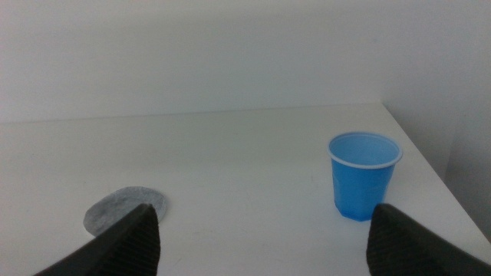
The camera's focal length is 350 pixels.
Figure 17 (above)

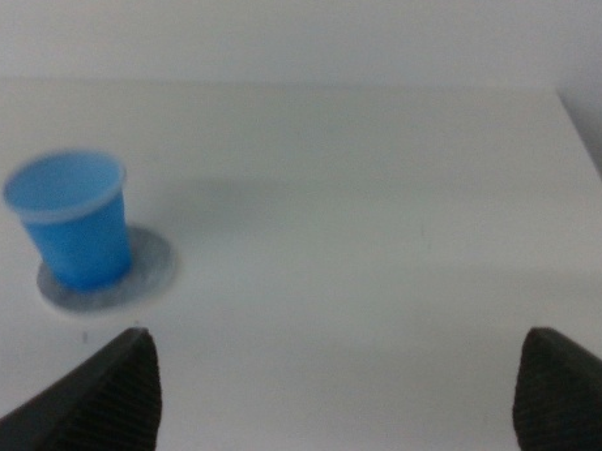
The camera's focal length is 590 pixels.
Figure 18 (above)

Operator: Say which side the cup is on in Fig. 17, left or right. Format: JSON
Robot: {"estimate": "right"}
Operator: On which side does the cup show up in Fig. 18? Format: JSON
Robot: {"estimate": "left"}
